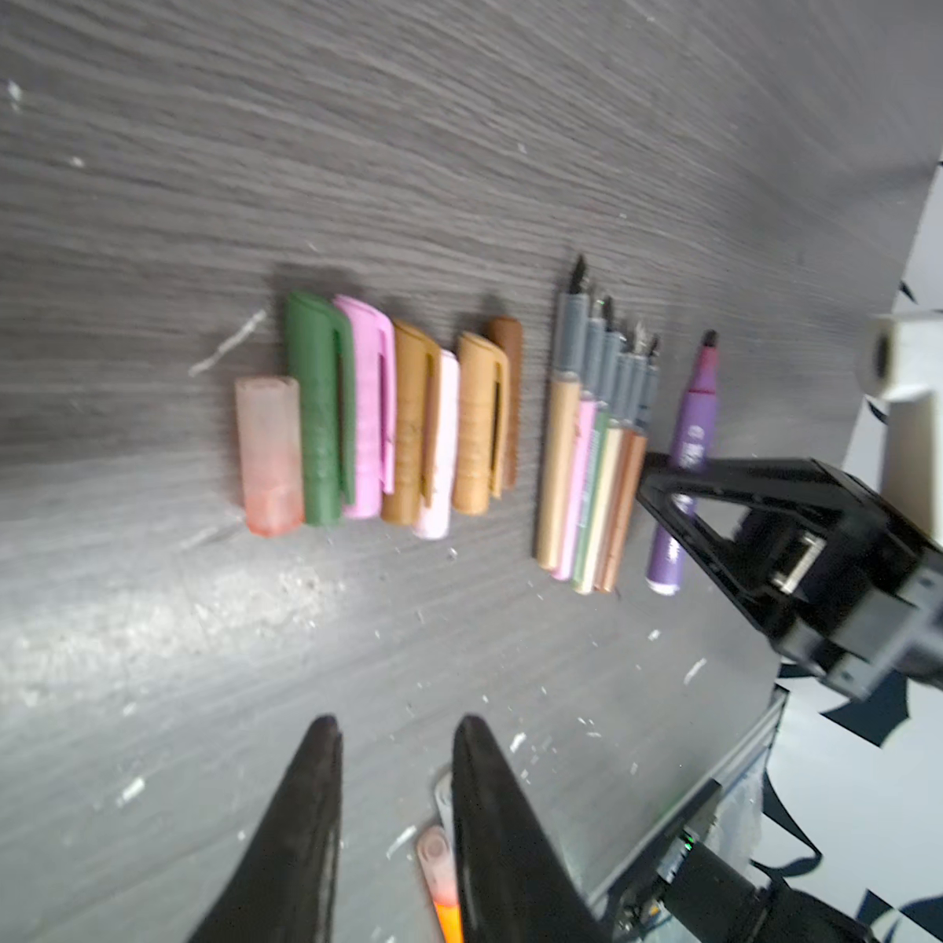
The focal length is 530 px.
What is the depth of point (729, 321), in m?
0.30
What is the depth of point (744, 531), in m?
0.26
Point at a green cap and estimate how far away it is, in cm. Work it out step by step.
Pixel: (320, 335)
Opposite edges: (316, 296), (332, 522)
Apparent span = sqrt((332 - 316)**2 + (522 - 296)**2) = 227 px
True span ~ 5.7 cm
Depth = focal length * true span / apparent span = 530 * 5.7 / 227 = 13.3 cm
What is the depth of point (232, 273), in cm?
12.6
